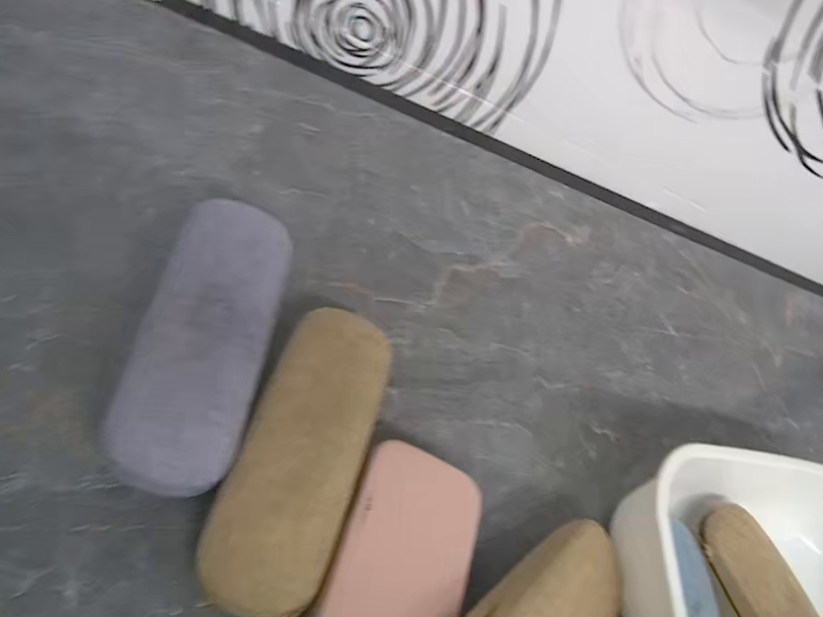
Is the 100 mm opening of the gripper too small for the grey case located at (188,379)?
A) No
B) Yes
A)
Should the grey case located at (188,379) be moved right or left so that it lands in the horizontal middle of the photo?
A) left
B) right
B)
